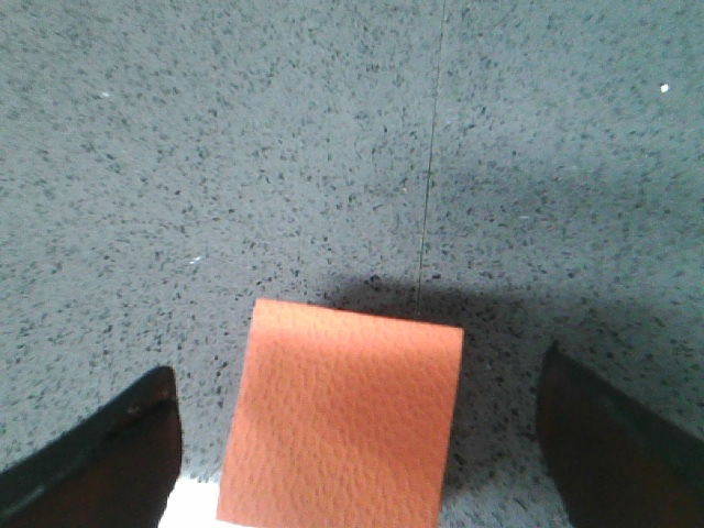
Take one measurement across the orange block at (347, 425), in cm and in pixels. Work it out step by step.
True span ~ 5.9 cm
Edges: (236, 409), (448, 441)
Apparent span = sqrt((448 - 236)**2 + (441 - 409)**2) = 214 px
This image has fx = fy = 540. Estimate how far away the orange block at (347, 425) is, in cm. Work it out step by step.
Depth = focal length * true span / apparent span = 540 * 5.9 / 214 = 14.9 cm
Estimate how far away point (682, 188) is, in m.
0.21
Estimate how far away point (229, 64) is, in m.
0.25
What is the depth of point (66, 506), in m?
0.07
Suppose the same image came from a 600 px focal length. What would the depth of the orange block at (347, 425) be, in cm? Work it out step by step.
Depth = focal length * true span / apparent span = 600 * 5.9 / 214 = 16.5 cm
